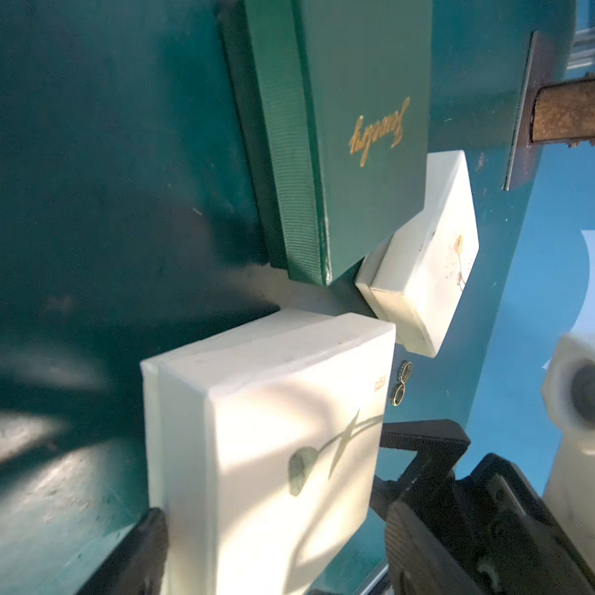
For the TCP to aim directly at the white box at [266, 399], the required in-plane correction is zero centimetres to the left and three centimetres up.
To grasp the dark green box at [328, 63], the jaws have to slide right.
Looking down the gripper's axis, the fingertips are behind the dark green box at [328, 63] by five centimetres.
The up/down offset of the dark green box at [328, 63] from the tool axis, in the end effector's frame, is eleven centimetres up.
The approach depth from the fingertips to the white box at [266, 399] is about one centimetre.
